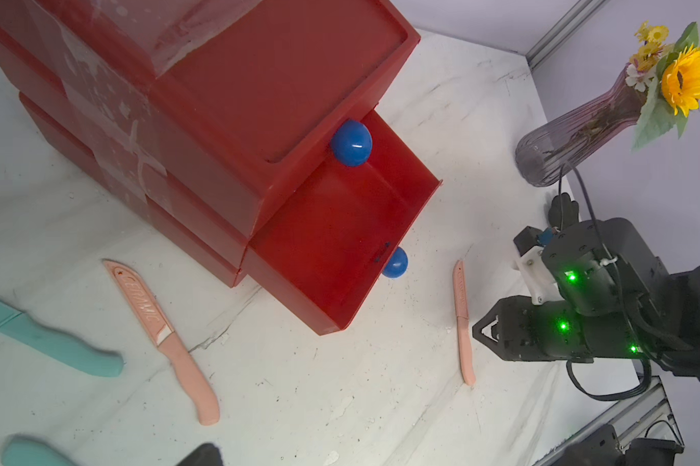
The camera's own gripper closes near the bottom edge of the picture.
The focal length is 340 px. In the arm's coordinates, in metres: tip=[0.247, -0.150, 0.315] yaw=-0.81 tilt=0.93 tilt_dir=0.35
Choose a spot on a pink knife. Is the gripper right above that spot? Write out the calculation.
Pink knife: pixel (140, 300)
Going straight down, the gripper lands at: (253, 423)
Gap right in the image ≈ -0.114 m
Gap up in the image ≈ 0.101 m
Image right, in the arm's axes = (cos(yaw), sin(yaw)) = (cos(-0.81), sin(-0.81)) = (0.689, -0.724)
Image up, in the arm's axes = (-sin(yaw), cos(yaw)) = (0.724, 0.689)
Move = gap right × image right + gap up × image up = -0.114 × (0.689, -0.724) + 0.101 × (0.724, 0.689) = (-0.005, 0.152) m
Goal = tip + move = (0.247, -0.150) + (-0.005, 0.152) = (0.242, 0.002) m
Length of the move = √((-0.005)² + 0.152²) = 0.152 m
Lined up (within 0.02 m)? 0.152 ≥ 0.02, so no
